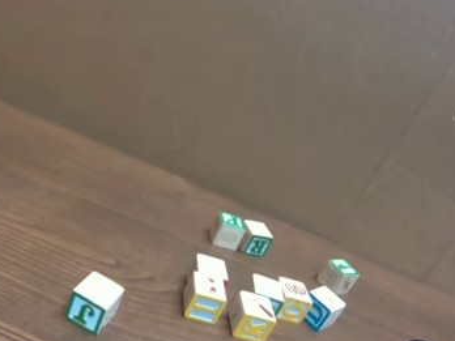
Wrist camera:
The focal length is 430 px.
**The X-marked cube @ (203, 297) — depth? In centimetres, please.**
Around 36.2 centimetres

**Jaw opening for the lettered cube @ (252, 320)? In centimetres, please.**
Around 4.1 centimetres

**Would you mind estimating how wide the X-marked cube @ (203, 297) is? In centimetres, please.**
Around 3.9 centimetres

**Distance between the lettered cube @ (252, 320) and the X-marked cube @ (203, 297) please
In centimetres, please.**
Around 4.8 centimetres

